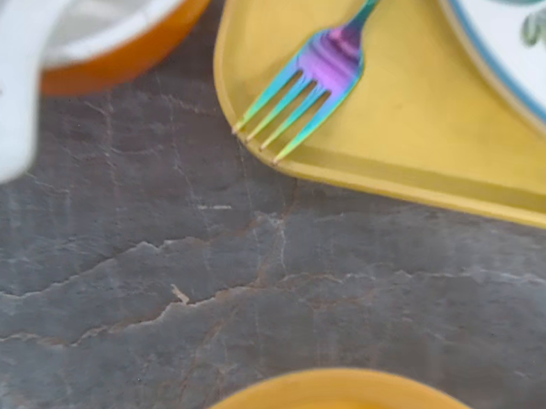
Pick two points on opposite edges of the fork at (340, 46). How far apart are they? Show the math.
True size ~ 1.9 cm
Edges: (322, 30), (363, 67)
Size in pixels = sqrt((363 - 322)**2 + (67 - 30)**2) = 55 px
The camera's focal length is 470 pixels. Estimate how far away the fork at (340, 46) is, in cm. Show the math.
Depth = focal length * true size / size in pixels = 470 * 1.9 / 55 = 16.2 cm
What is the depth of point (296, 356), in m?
0.156
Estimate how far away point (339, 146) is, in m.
0.163
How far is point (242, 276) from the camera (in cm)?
15.9
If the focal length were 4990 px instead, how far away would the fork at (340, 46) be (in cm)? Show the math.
Depth = focal length * true size / size in pixels = 4990 * 1.9 / 55 = 172.4 cm
